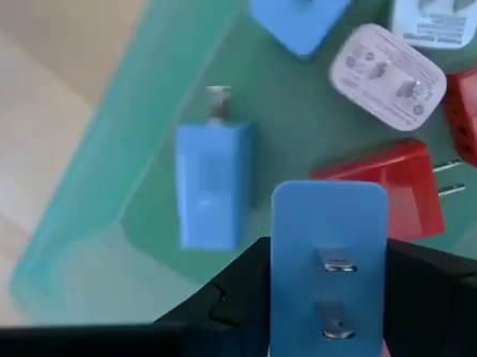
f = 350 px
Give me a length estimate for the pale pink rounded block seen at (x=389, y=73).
4.4 centimeters
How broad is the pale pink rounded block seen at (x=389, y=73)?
2.8 centimeters
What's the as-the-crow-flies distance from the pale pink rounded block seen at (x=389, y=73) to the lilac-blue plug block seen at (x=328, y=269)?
8.5 centimeters
